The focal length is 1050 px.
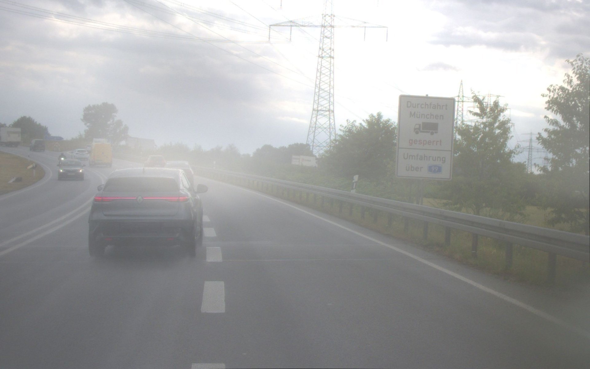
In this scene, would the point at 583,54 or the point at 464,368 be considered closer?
the point at 464,368

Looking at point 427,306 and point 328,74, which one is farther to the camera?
point 328,74

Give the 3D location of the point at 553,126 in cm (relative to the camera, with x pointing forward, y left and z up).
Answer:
(2887, -715, 147)

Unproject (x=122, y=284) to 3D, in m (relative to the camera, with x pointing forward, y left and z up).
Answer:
(13.81, 2.23, -1.36)

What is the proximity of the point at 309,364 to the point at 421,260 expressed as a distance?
31.2 feet

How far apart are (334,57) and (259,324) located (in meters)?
19.6

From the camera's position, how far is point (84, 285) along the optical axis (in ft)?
45.1

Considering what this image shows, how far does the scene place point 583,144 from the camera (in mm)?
28004

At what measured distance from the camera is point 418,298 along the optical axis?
12.5m

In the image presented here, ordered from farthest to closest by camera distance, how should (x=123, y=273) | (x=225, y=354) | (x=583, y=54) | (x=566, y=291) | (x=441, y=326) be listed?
(x=583, y=54)
(x=123, y=273)
(x=566, y=291)
(x=441, y=326)
(x=225, y=354)

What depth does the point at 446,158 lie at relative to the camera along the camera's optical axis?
2940 centimetres

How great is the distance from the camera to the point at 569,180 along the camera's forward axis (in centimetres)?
2850

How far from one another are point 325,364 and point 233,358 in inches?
31.3

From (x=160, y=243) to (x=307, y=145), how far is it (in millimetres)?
13774

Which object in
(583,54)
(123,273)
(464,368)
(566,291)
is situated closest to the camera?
(464,368)

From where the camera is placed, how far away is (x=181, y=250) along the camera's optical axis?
1615cm

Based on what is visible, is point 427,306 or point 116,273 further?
point 116,273

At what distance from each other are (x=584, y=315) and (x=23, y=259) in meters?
8.55

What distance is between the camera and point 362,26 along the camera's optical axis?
95.7 feet

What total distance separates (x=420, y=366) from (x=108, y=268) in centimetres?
866

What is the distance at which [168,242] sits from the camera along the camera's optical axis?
52.7 feet

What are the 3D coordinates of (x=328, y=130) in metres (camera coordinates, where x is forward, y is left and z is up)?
(29.57, -0.98, 1.41)

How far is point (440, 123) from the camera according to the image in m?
29.4
